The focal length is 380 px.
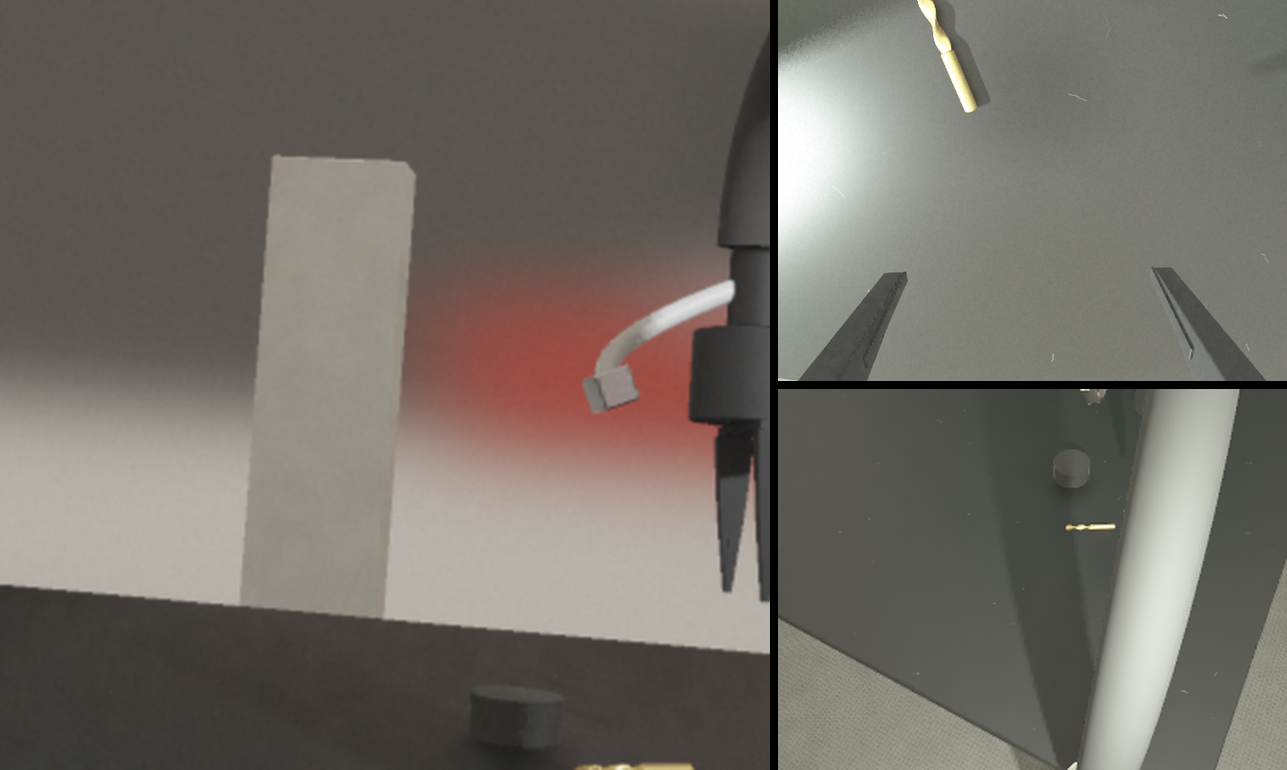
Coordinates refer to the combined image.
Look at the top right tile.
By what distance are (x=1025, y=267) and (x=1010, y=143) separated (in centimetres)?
9.4

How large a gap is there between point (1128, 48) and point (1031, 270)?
6.37 inches

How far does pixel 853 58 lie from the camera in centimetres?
21.2

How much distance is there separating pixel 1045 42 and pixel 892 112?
0.10 meters

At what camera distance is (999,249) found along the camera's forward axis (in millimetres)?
266

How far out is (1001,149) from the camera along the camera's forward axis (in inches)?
9.19

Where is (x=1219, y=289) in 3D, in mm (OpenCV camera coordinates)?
(137, 73, 276)

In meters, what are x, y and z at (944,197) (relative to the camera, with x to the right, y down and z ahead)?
(-0.058, 0.005, 0.249)

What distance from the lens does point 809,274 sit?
0.916 ft

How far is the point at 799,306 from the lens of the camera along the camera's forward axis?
293 mm

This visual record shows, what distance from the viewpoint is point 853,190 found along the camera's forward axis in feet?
0.81

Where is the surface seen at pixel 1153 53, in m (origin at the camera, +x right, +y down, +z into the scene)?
(0.068, -0.077, 0.206)

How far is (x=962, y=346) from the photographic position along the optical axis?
0.31 metres

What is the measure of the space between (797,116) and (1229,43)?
255 millimetres

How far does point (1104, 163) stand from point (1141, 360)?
0.18 m

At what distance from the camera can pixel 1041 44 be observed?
206mm

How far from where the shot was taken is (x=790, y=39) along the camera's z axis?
20.9 centimetres
